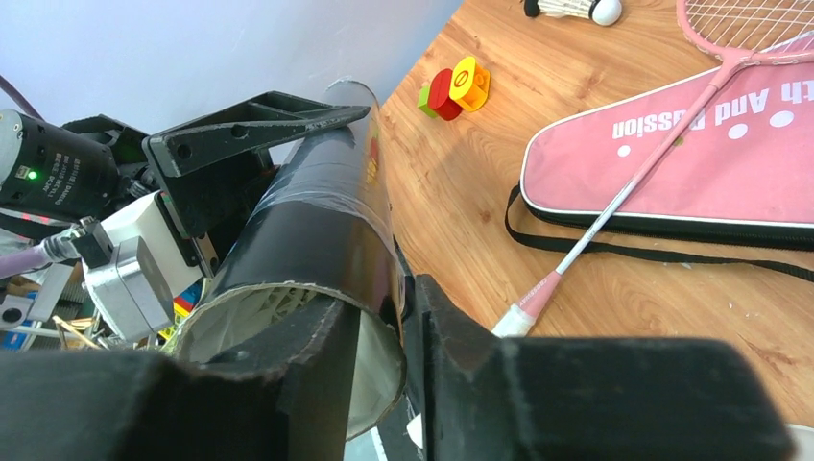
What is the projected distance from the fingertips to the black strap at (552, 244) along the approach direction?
About 15.0 centimetres
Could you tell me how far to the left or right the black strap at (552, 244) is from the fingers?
Right: 14.3 centimetres
